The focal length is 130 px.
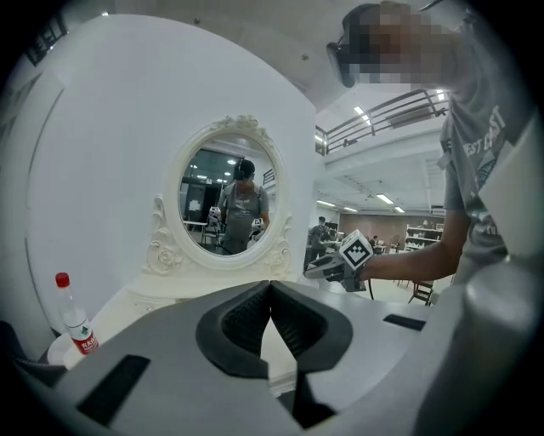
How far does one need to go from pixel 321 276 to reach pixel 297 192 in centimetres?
46.7

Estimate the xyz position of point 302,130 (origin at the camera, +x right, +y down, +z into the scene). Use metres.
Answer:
(0.199, -0.543, 0.689)

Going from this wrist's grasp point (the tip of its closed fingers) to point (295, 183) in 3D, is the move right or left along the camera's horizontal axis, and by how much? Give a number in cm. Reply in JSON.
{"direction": "right", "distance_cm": 13.0}

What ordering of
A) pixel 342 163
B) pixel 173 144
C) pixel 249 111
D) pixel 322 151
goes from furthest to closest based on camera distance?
pixel 322 151, pixel 342 163, pixel 249 111, pixel 173 144

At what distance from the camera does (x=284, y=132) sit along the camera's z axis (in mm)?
615

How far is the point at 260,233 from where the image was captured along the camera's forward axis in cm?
61.2

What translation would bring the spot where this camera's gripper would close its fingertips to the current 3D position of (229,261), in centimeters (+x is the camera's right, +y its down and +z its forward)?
(-17.9, 12.8, 41.3)

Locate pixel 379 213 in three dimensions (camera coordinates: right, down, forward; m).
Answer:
(4.109, -0.205, 3.956)

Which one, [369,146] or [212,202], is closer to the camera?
[212,202]

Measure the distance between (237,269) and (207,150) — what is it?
54.1 centimetres

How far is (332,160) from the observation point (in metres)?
2.60

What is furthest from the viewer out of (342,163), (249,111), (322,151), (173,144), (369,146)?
(322,151)

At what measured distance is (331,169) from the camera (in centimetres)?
268.5

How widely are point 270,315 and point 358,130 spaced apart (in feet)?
11.46

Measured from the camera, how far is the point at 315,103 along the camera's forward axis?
10.192 feet

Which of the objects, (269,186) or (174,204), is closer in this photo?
(174,204)

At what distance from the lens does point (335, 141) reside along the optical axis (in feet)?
9.01

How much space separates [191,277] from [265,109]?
87.1 cm

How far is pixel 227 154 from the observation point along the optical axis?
53.1 centimetres

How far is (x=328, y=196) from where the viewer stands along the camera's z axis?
430.3 cm

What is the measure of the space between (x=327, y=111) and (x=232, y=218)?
477.6 centimetres

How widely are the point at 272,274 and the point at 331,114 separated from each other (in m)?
4.90

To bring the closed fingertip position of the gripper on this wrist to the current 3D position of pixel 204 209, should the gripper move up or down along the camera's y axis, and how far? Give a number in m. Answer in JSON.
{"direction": "up", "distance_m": 0.091}

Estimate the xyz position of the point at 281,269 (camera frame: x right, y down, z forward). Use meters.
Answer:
(0.062, 0.262, 0.636)

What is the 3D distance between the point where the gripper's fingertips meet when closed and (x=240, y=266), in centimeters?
47.9

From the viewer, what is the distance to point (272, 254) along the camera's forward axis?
0.61m

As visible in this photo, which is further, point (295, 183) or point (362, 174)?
point (362, 174)
